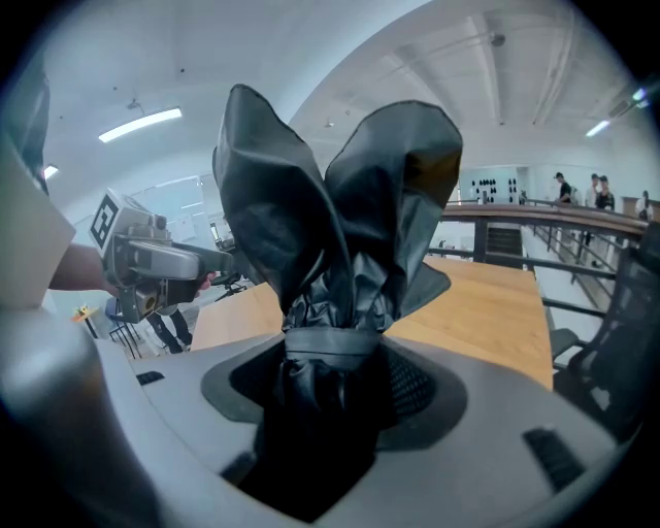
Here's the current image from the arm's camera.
Q1. How far away from the viewer does the surface at <475, 260> sit?
A) 1242 millimeters B) 571 millimeters
A1. B) 571 millimeters

Q2. does the camera sit more than 200 millimeters from the folded umbrella at <340, 237>
A) Yes B) No
A2. B) No

Q3. Assess if the surface at <193, 230> is at a larger distance from the camera than the surface at <344, 197>.
A) Yes B) No
A3. A) Yes

Q4. How far from the surface at <193, 230> is the folded umbrella at <340, 237>?
A) 791 millimeters B) 365 millimeters C) 3723 millimeters D) 1717 millimeters
A4. C) 3723 millimeters

Q5. Depth estimate for the surface at <469, 266>, please.
A) 1052 millimeters B) 507 millimeters C) 2183 millimeters
A5. B) 507 millimeters

Q6. what is distance between the surface at <431, 218> and the surface at <475, 260>
A) 1431 millimeters B) 2690 millimeters C) 762 millimeters D) 405 millimeters
A6. C) 762 millimeters

Q7. Now find how far the surface at <340, 129> is from the surface at <469, 266>.
A) 2303 millimeters B) 4380 millimeters
A7. B) 4380 millimeters

Q8. Compute the norm of the vector from the surface at <324, 336> to the surface at <344, 197>.
A) 50 millimeters B) 80 millimeters
A8. B) 80 millimeters

